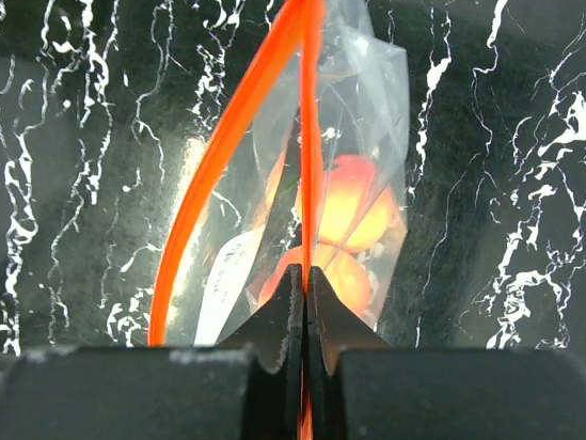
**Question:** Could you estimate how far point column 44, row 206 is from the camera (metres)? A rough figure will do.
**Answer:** Point column 44, row 206 sits about 0.40m away.

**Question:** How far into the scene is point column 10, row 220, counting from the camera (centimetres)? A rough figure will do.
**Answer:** Depth: 40cm.

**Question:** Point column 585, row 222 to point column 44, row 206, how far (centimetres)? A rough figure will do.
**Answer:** ~49cm

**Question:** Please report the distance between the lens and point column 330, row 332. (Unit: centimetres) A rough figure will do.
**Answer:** 9cm.

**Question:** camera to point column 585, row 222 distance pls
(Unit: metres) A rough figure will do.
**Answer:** It's roughly 0.35m from the lens.

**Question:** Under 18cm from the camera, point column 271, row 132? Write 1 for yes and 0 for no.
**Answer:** 0

